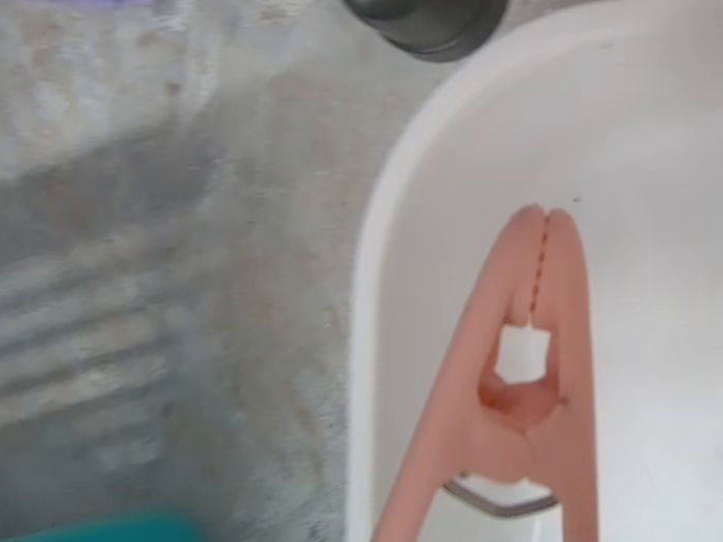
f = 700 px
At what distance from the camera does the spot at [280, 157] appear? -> Close to 0.23 m.
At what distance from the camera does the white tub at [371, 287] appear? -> Close to 0.14 m.
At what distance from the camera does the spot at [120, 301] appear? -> Close to 0.26 m.
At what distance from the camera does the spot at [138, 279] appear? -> Close to 0.26 m.
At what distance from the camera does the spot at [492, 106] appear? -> Close to 0.13 m.
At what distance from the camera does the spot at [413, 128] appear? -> Close to 0.13 m.
